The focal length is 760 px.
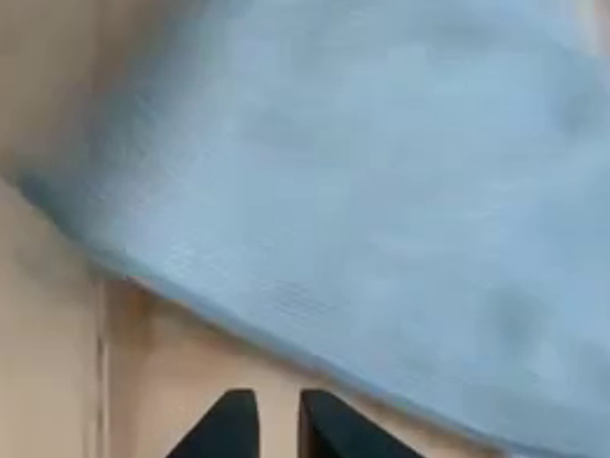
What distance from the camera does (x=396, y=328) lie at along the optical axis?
0.240 meters

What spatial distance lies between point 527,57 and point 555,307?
0.098 metres

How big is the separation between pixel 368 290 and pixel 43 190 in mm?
102

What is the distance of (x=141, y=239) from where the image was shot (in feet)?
0.667

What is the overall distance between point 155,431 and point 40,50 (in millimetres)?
112

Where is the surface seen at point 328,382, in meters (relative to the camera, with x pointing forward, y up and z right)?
(0.229, -0.046, 0.006)

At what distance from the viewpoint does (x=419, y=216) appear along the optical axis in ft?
0.850

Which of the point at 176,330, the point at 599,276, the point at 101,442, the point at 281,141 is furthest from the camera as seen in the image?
the point at 599,276

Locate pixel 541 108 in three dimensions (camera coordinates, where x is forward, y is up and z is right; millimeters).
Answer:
(305, 45, 87)

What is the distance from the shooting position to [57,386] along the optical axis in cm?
18.6

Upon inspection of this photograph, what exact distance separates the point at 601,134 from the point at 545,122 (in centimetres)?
3.0

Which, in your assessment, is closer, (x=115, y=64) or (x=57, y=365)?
(x=57, y=365)

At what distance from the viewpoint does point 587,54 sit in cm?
33.4

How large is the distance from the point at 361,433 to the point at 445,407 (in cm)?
16.0

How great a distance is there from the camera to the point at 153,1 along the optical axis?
0.239 m

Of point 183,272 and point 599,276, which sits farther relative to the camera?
point 599,276

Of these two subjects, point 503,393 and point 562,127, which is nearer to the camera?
point 503,393

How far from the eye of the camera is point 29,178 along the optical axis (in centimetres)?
19.9

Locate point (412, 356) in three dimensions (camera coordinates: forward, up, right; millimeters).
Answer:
(240, -40, 33)

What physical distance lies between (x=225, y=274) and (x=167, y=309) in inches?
0.76

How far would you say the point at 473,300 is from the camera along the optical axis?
0.260m

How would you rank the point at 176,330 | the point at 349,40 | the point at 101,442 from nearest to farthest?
the point at 101,442 < the point at 176,330 < the point at 349,40

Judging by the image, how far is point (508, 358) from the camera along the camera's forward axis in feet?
0.853
